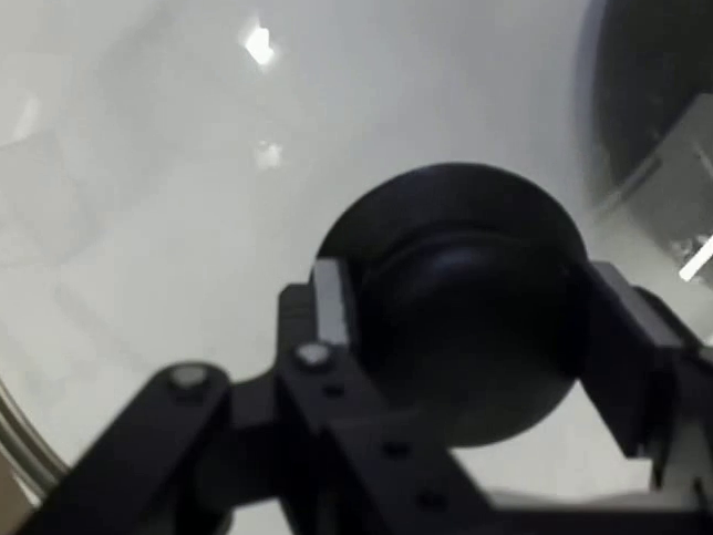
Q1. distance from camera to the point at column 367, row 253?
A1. 0.160 m

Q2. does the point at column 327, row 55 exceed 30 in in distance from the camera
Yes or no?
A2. no

